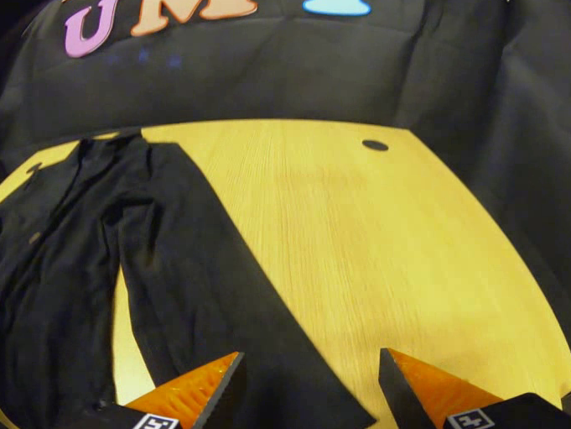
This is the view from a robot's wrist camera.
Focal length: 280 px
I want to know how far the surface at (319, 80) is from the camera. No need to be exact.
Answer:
Around 62 centimeters.
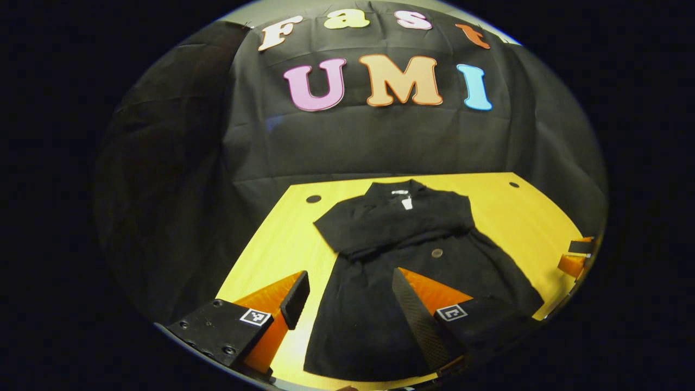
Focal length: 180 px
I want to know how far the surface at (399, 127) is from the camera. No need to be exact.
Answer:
Around 65 centimeters.
